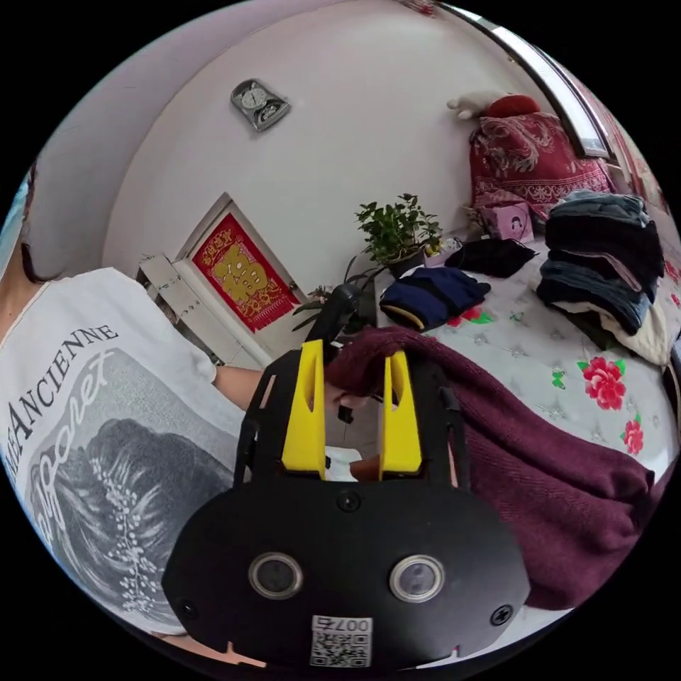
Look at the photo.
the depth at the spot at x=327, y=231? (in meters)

roughly 1.40 m

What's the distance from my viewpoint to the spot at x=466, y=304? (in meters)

roughly 0.70 m

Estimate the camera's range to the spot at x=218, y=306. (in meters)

roughly 2.08 m

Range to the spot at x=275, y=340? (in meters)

roughly 2.30 m

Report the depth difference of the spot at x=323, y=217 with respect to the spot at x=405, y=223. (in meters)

roughly 0.41 m

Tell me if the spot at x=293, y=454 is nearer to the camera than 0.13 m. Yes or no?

yes

